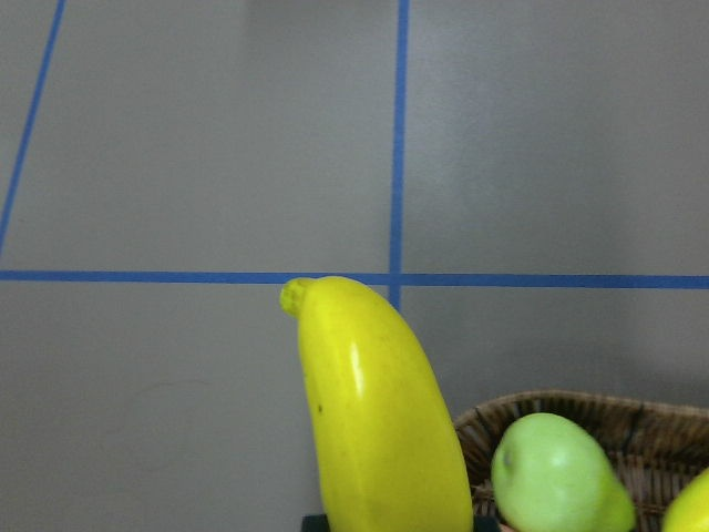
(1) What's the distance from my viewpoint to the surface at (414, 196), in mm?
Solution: 440 mm.
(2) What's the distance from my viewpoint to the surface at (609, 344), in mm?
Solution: 379 mm.
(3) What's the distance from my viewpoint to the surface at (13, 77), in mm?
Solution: 574 mm.
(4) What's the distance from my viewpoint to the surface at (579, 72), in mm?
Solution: 442 mm.
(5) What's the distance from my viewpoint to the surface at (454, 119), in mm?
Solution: 453 mm.
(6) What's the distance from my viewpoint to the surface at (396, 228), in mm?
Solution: 436 mm.
